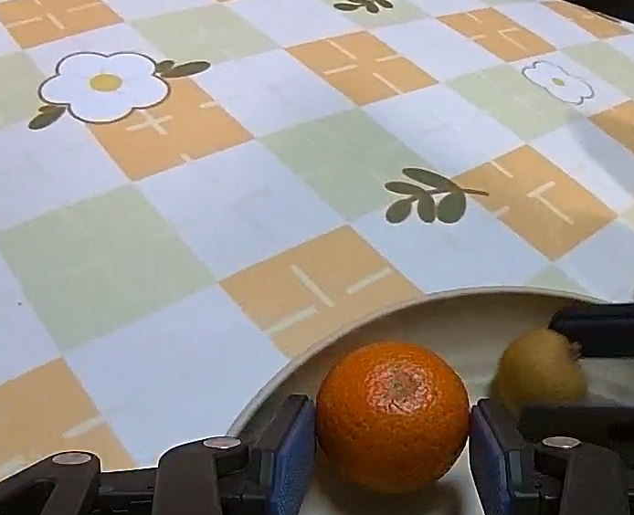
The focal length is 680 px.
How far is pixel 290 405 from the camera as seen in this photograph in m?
0.150

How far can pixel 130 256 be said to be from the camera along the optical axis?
219 mm

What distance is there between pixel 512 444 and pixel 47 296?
147mm

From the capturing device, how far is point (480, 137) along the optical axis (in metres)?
0.301

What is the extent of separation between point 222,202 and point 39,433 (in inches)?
4.22

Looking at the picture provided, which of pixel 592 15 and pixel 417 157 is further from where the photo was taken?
pixel 592 15

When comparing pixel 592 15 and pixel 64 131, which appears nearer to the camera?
pixel 64 131

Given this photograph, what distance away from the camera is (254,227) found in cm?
23.8

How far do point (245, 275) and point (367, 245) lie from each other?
0.154 feet

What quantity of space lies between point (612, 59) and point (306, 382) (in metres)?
0.337

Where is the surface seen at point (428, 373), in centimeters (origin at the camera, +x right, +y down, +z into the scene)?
(2.6, 2.7, 15.8)

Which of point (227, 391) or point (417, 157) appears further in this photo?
point (417, 157)

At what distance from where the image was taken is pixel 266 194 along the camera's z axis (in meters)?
0.250

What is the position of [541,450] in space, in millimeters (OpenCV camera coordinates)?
(40, 35, 115)

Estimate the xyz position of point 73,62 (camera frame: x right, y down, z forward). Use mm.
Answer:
(-112, -87, 288)

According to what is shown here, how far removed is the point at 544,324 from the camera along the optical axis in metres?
0.197

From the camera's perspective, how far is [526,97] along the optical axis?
335 millimetres

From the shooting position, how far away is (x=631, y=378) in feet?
0.651

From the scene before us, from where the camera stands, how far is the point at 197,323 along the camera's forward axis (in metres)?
0.206

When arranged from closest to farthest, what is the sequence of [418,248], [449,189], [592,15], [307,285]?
[307,285] < [418,248] < [449,189] < [592,15]

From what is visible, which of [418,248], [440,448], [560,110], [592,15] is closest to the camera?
[440,448]

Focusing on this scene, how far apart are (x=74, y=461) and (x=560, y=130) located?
28.6 centimetres

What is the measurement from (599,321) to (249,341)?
0.102m
